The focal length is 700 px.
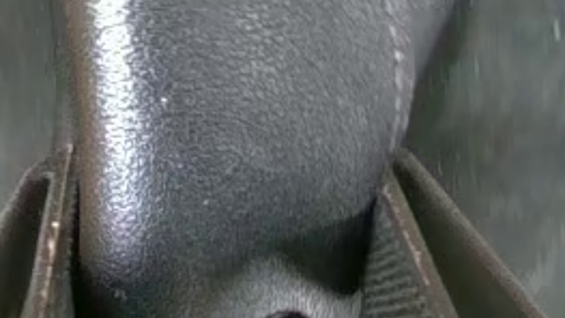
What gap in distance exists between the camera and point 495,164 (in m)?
0.129

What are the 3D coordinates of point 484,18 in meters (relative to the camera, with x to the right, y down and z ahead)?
(0.031, -0.022, 0.119)

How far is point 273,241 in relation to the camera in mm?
97

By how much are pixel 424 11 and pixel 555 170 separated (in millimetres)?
40

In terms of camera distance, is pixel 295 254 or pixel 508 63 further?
pixel 508 63

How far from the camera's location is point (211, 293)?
0.095 m

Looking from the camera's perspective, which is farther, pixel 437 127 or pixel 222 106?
pixel 437 127

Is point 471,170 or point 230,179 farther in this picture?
point 471,170

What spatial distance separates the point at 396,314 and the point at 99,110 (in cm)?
4.8

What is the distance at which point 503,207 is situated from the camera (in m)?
0.133

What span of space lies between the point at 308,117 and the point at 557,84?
52mm

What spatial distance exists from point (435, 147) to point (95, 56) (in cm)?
6.8

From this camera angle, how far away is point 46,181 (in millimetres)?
100

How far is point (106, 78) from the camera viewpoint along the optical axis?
0.081 meters

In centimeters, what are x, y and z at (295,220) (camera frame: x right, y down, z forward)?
(0.1, 0.8, 9.7)

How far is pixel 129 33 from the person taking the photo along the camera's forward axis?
0.080 metres

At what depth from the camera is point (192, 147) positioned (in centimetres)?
8.6

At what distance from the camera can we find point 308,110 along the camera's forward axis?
0.092 metres

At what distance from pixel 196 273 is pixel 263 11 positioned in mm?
35

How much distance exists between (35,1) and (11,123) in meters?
0.025

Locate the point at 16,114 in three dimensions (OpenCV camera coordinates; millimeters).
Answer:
(-50, -9, 126)
